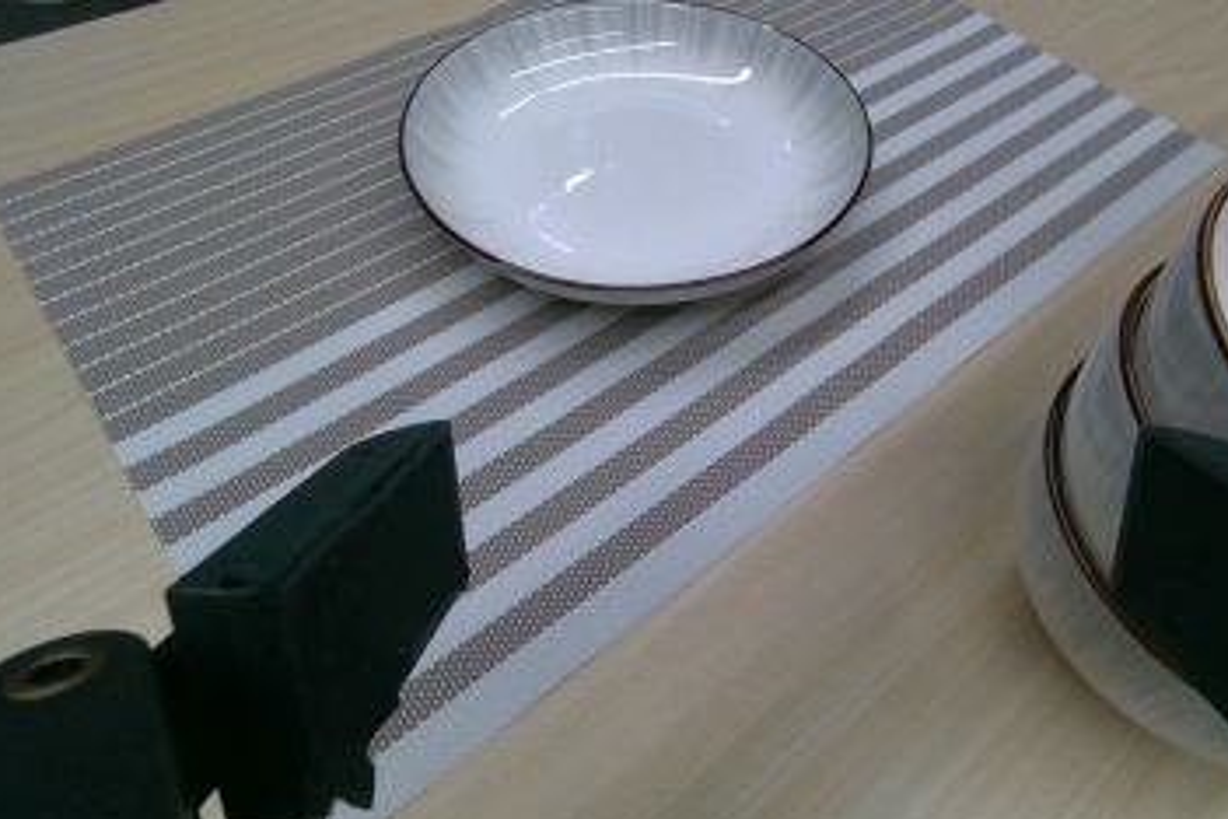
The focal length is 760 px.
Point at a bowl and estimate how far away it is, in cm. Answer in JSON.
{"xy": [634, 134], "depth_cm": 32.9}
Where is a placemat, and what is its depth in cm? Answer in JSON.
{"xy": [281, 323], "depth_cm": 26.9}
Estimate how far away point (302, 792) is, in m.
0.065
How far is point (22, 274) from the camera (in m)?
0.276
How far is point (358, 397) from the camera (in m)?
0.254
